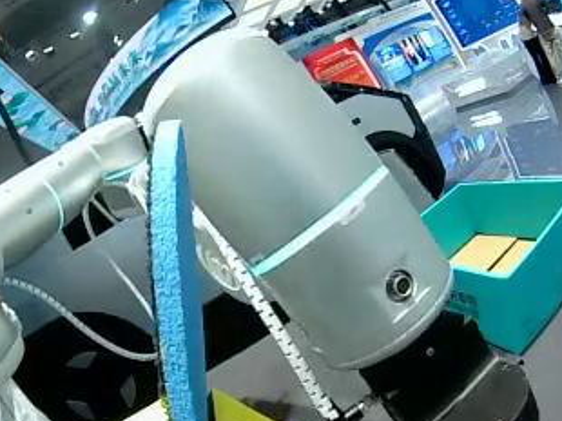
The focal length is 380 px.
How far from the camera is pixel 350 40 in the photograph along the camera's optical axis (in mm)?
7498

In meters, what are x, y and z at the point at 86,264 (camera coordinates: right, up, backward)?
(-1.320, -0.350, -2.362)

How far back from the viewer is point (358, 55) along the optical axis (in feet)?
24.46

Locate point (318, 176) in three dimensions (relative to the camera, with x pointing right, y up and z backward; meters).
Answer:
(0.017, 0.015, -0.175)

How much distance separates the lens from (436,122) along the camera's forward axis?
19.335 ft

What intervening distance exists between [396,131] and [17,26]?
5.87m

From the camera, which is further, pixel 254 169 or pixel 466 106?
pixel 466 106

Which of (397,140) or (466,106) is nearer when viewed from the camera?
(397,140)

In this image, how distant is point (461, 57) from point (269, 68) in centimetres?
805.6

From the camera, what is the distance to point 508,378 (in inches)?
6.67

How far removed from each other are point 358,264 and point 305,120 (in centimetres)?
7.1

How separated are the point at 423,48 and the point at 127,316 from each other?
7.72 meters

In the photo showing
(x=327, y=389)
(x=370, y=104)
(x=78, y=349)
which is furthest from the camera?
(x=370, y=104)

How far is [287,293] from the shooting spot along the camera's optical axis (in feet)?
0.61

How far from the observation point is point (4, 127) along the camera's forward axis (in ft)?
18.72

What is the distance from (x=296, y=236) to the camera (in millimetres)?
177

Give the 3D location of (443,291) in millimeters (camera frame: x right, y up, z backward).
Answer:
(86, -39, -185)

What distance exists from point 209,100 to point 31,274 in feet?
8.78

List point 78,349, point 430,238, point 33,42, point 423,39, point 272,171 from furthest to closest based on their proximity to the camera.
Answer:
point 423,39 > point 33,42 > point 78,349 > point 430,238 > point 272,171

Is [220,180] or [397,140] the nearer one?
[220,180]

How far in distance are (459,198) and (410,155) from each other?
241.0cm

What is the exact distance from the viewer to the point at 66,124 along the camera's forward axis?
253.01 inches

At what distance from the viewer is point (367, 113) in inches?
117.80
